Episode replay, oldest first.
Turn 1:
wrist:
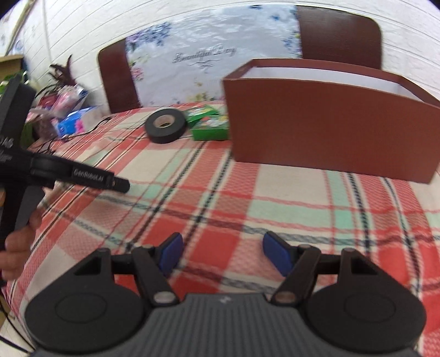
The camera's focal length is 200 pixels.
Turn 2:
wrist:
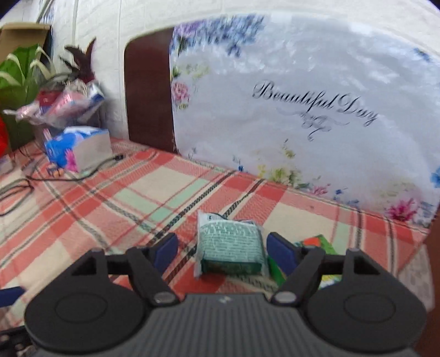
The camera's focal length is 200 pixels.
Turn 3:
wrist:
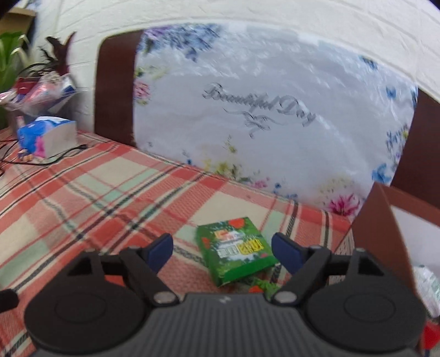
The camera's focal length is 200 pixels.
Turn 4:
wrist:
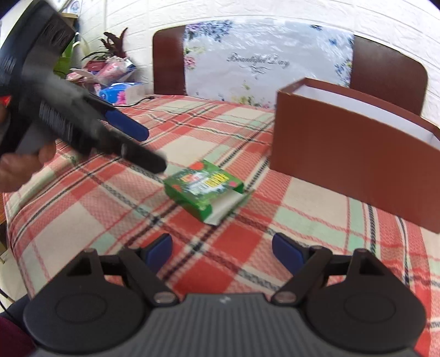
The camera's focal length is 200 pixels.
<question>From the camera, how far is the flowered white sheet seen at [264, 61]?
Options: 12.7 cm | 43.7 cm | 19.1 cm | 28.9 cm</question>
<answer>43.7 cm</answer>
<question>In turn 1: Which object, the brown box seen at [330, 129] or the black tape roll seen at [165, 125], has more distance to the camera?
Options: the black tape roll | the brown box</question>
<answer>the black tape roll</answer>
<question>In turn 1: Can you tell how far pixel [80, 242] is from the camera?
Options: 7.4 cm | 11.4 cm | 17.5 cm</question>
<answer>17.5 cm</answer>
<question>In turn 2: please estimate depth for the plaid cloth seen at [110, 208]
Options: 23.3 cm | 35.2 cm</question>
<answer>23.3 cm</answer>
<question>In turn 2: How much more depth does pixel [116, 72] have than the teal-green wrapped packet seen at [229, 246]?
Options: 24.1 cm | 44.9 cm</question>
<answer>24.1 cm</answer>
